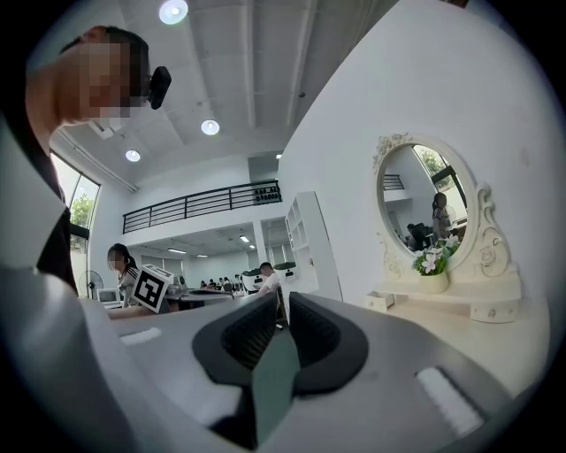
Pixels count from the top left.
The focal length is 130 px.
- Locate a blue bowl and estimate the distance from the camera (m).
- I can't find the blue bowl in this picture.
